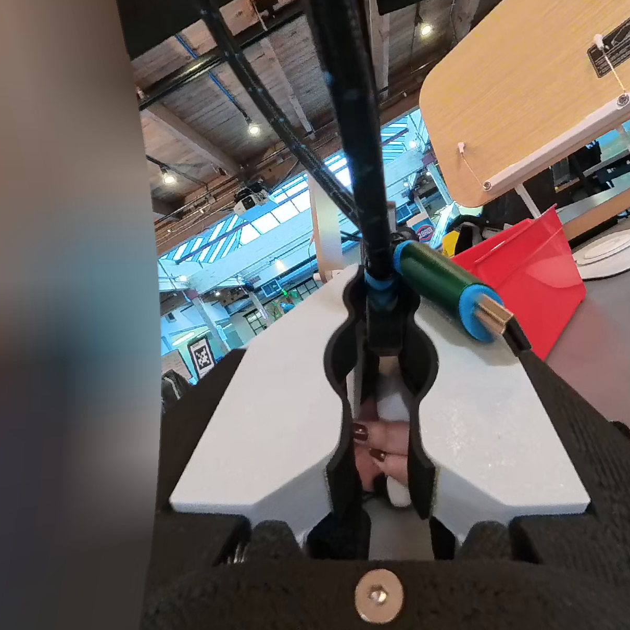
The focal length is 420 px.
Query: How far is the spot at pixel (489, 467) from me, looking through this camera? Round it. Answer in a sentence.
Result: The distance from the camera to the spot at pixel (489, 467) is 0.07 m.
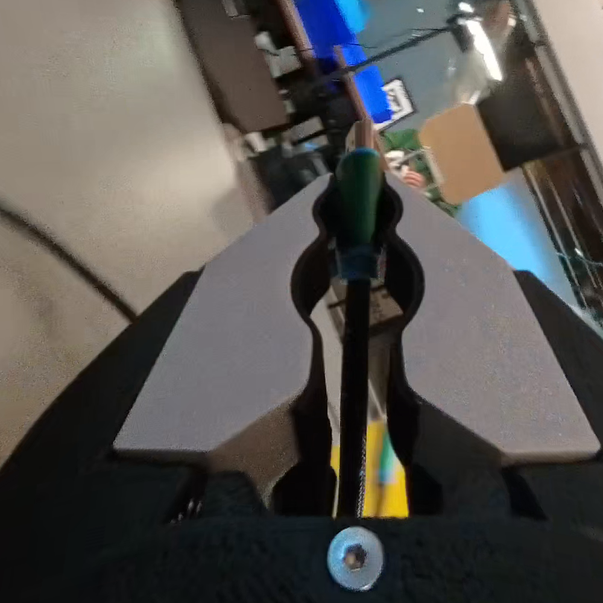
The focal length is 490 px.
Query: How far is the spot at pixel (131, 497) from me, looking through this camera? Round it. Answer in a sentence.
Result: The distance from the camera to the spot at pixel (131, 497) is 0.07 m.
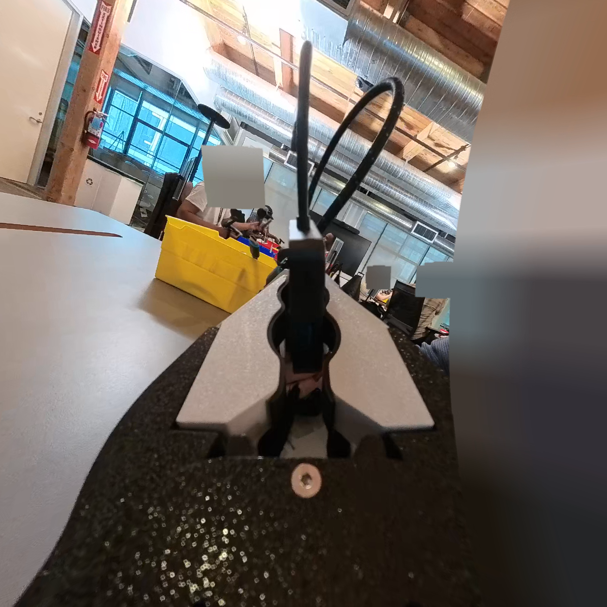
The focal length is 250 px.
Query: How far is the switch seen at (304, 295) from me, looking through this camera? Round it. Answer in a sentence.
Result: The distance from the camera to the switch seen at (304, 295) is 0.09 m.
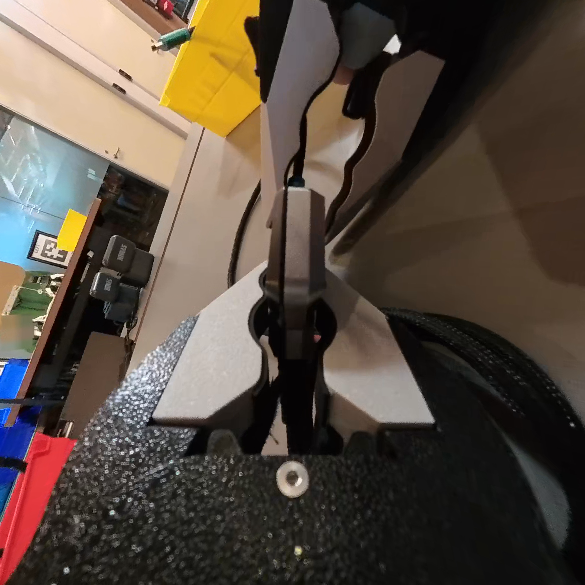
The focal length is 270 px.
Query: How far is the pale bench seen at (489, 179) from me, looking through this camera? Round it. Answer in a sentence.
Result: The distance from the camera to the pale bench seen at (489, 179) is 0.12 m.
